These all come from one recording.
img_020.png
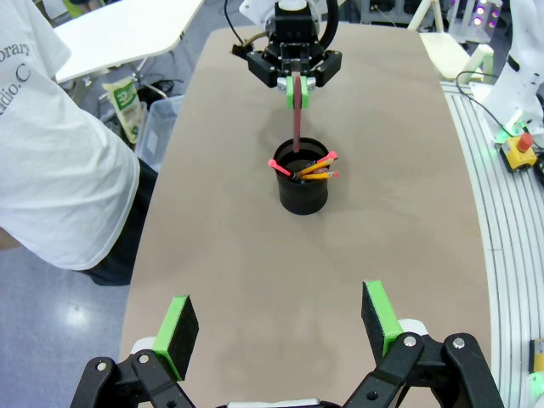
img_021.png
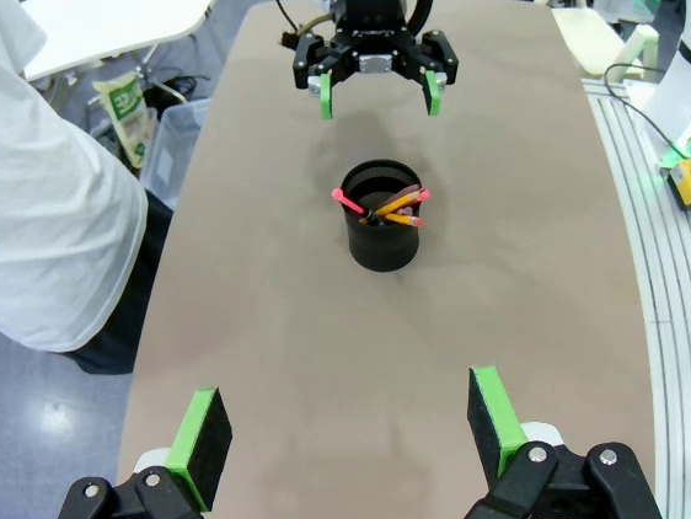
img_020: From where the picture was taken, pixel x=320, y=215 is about 0.504 metres away.
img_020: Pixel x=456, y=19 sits 1.955 metres from the camera.
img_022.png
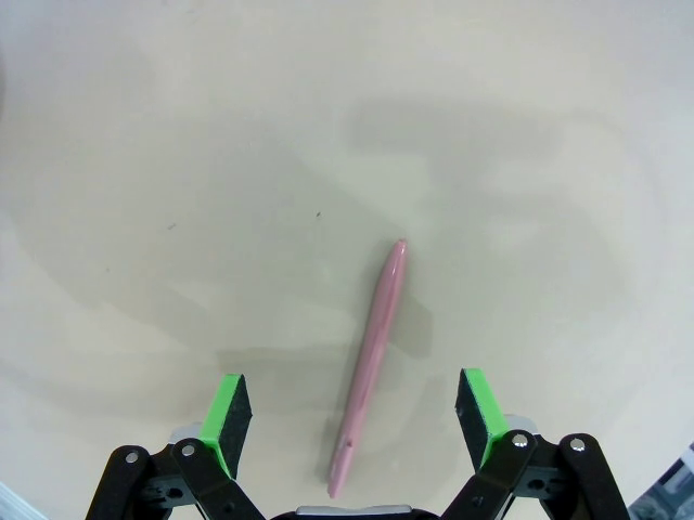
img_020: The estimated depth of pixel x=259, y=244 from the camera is 0.495 metres.
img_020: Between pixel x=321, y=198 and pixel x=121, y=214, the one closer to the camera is pixel x=321, y=198.
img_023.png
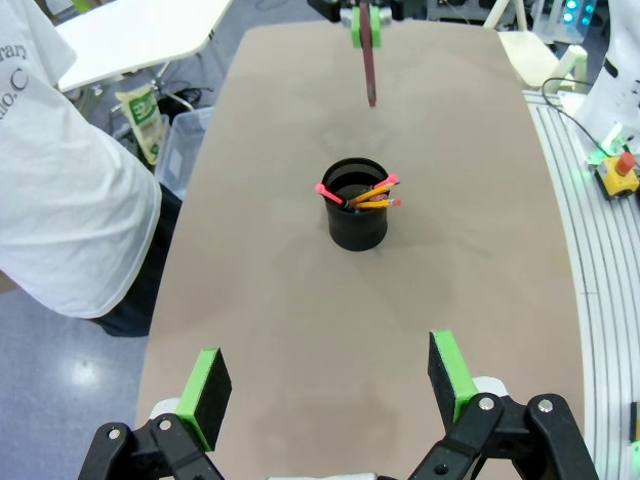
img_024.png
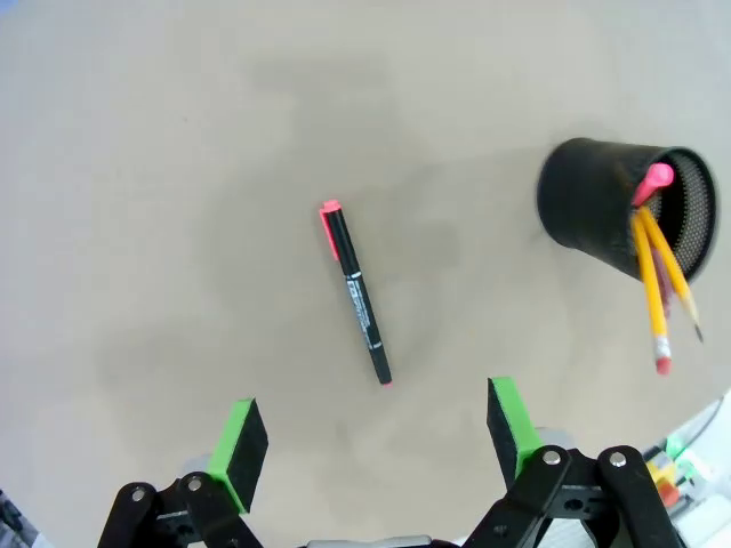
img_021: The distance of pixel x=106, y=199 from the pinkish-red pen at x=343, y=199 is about 0.395 metres.
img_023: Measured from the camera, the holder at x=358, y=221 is 0.440 metres away.
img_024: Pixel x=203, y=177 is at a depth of 0.237 metres.
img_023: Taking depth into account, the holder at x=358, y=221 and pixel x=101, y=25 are 1.294 metres apart.
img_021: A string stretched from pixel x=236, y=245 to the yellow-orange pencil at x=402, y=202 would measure 0.231 metres.
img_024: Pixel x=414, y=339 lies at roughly 0.289 metres from the camera.
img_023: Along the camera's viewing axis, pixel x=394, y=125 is 0.602 metres out.
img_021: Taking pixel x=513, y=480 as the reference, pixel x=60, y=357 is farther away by 1.450 metres.
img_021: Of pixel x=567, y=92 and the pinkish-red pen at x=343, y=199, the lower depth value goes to the pinkish-red pen at x=343, y=199.
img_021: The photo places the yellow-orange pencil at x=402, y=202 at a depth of 0.418 metres.
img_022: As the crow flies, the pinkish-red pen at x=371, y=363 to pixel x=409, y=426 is 0.045 metres.
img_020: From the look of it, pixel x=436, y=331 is 0.396 metres from the camera.
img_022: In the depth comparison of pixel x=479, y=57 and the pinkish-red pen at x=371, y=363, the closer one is pixel x=479, y=57.
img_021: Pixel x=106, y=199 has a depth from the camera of 0.596 metres.
